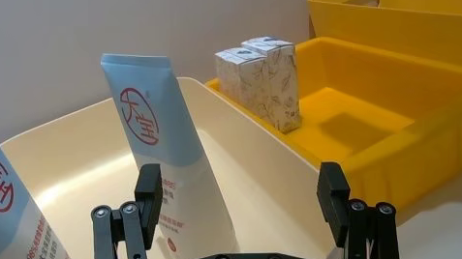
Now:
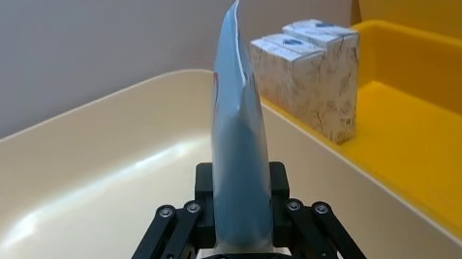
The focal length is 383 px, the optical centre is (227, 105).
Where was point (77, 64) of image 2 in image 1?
[87, 74]
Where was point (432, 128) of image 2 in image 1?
[361, 118]
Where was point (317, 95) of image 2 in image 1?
[262, 91]
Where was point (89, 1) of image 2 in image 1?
[96, 26]
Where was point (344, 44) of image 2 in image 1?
[281, 53]
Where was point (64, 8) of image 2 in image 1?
[77, 32]
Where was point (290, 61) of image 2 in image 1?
[237, 64]
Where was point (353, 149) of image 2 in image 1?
[297, 135]
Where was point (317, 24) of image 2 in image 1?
[265, 39]
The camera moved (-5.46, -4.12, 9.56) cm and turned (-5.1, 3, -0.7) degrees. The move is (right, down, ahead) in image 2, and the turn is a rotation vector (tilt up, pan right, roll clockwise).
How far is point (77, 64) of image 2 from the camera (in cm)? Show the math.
Same point in image 1: (87, 74)
Lens distortion: small
Without the rotation = (87, 74) rotated by (5.1, -3, 0.7) degrees = (63, 36)
Shift in y = 36 - 64 = -28 px
Pixels from centre = 36 - 105 = -69 px
Depth = (focal length * move down - pixels from centre * move ahead) / shift = (383 * (-4.12) - (-69) * 9.56) / (-28) = (-1577.96 - (-659.64)) / (-28) = -918.32 / (-28) = 32.8 cm
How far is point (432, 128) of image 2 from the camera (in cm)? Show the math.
Same point in image 1: (361, 118)
Lens distortion: small
Without the rotation = (361, 118) rotated by (5.1, -3, 0.7) degrees = (339, 85)
Shift in x = 339 - 432 = -93 px
Pixels from centre = 339 - 227 = 112 px
Depth = (focal length * move right - pixels from centre * move ahead) / shift = (383 * (-5.46) - 112 * 9.56) / (-93) = (-2091.18 - 1070.72) / (-93) = -3161.9 / (-93) = 34.0 cm
